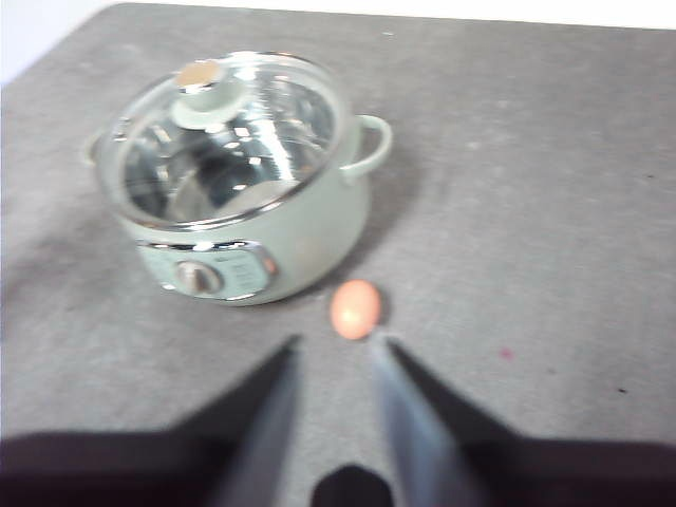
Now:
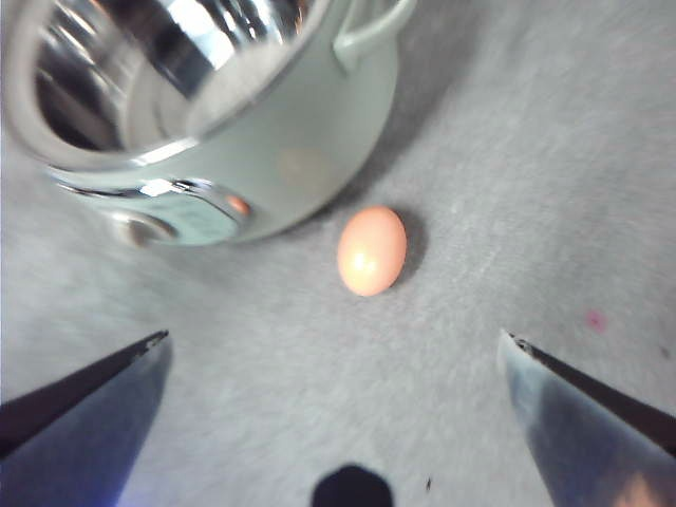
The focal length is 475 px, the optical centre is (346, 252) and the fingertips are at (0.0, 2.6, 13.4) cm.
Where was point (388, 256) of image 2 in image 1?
[367, 313]
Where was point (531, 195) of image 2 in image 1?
[459, 278]
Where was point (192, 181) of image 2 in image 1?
[246, 241]
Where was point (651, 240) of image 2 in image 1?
[536, 304]
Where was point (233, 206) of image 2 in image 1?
[267, 266]
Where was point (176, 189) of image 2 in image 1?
[233, 247]
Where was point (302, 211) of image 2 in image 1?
[308, 279]
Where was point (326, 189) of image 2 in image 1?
[324, 266]
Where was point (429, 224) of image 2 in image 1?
[392, 296]
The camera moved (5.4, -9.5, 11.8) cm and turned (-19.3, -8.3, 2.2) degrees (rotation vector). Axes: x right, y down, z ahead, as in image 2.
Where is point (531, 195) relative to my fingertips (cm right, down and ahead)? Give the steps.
In image 1: (459, 278)
Lens distortion: small
Without the rotation = (459, 278) rotated by (19.3, 8.3, -2.2) degrees = (540, 105)
Parallax in y = 105 - 195 = -90 px
Pixels from centre = 105 - 252 = -147 px
Depth = (focal length * move down - pixels from centre * move ahead) / parallax = (475 * (-9.5) - (-147) * 11.8) / (-90) = (-4512.5 - (-1734.6)) / (-90) = -2777.9 / (-90) = 30.9 cm
Right of the camera = (x - centre x) * depth / focal length = (531 - 346) * 30.9 / 475 = 12.0 cm
Down from the camera = (y - centre y) * depth / focal length = (195 - 252) * 30.9 / 475 = -3.7 cm
Offset = (right, down, depth) - fingertips = (12.0, -3.7, 30.9) - (0.0, 2.6, 13.4) = (12.0, -6.3, 17.5) cm
Would the fingertips close on that exact spot? no
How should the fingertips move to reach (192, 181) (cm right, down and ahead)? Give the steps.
In image 1: (246, 241)
Lens distortion: small
Without the rotation = (246, 241) rotated by (19.3, 8.3, -2.2) degrees = (309, 78)
Parallax in x = 309 - 192 = 117 px
Pixels from centre = 309 - 346 = -37 px
Depth = (focal length * move right - pixels from centre * move ahead) / parallax = (475 * 5.4 - (-37) * 11.8) / 117 = (2565 - (-436.6)) / 117 = 3001.6 / 117 = 25.7 cm
Right of the camera = (x - centre x) * depth / focal length = (192 - 346) * 25.7 / 475 = -8.3 cm
Down from the camera = (y - centre y) * depth / focal length = (181 - 252) * 25.7 / 475 = -3.8 cm
Offset = (right, down, depth) - fingertips = (-8.3, -3.8, 25.7) - (0.0, 2.6, 13.4) = (-8.3, -6.4, 12.3) cm
Would the fingertips close on that exact spot? no
